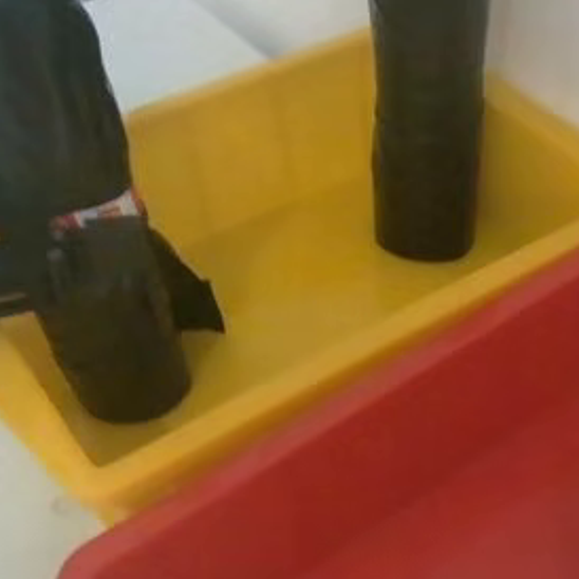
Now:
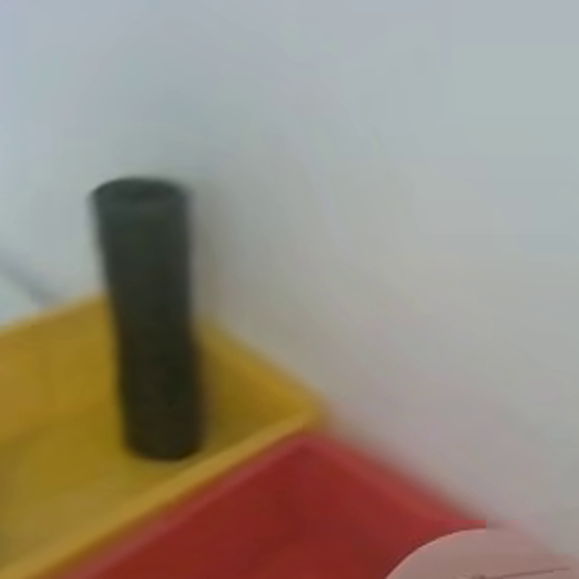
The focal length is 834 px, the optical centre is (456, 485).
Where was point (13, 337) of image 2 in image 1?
[251, 87]
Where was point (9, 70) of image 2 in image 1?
out of view
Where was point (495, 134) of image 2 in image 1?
out of view
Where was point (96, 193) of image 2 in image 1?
out of view
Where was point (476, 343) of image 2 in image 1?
out of view
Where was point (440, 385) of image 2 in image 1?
out of view
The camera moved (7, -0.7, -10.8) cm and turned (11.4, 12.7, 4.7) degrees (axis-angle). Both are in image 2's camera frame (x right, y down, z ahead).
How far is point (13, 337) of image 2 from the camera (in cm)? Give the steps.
Same point in image 1: (251, 87)
Lens distortion: small
With the camera's turn undone = (251, 87) rotated by (-11.4, -12.7, -4.7) degrees = (36, 277)
Shift in y = 277 − 337 = -60 px
Pixels from centre = 277 − 485 = -208 px
Depth = (focal length × move down − pixels from centre × move ahead) / shift = (834 × (-0.7) − (-208) × (-10.8)) / (-60) = (-583.8 − 2246.4) / (-60) = -2830.2 / (-60) = 47.2 cm
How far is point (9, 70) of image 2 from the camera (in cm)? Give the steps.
Same point in image 1: out of view, so can't triangulate
Depth ≈ 51.8 cm
